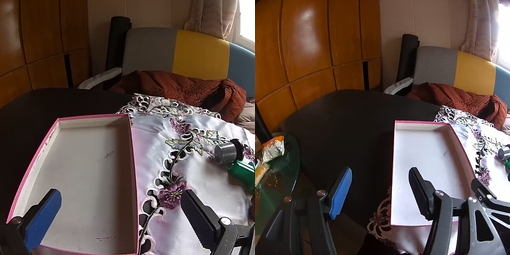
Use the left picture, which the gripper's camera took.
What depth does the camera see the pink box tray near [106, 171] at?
9.4 inches
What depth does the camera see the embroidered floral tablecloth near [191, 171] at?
9.4 inches
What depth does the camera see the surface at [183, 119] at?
15.9 inches
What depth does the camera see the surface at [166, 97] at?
24.9 inches
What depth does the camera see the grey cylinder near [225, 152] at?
9.3 inches
